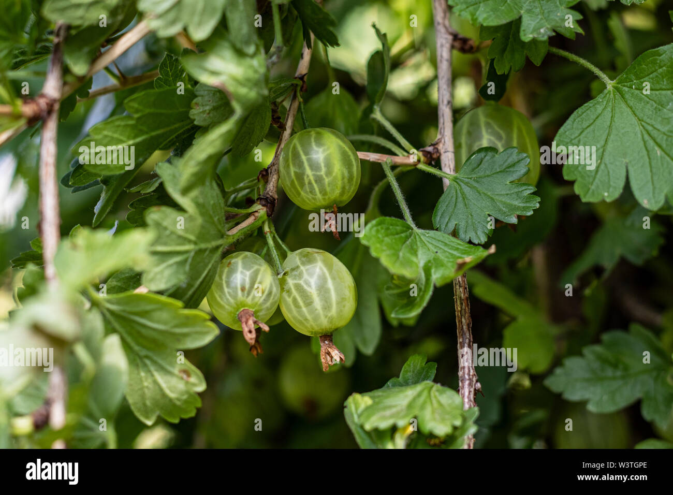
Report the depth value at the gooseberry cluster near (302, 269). 17.1 centimeters
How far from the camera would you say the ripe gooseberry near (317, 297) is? 16.9 centimeters
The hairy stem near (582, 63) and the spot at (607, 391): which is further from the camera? the spot at (607, 391)
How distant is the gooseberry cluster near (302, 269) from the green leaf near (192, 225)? 2.7 centimeters
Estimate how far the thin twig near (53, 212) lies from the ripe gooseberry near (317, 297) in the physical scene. 5.7 centimeters
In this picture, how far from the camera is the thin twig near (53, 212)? 14.3 centimeters
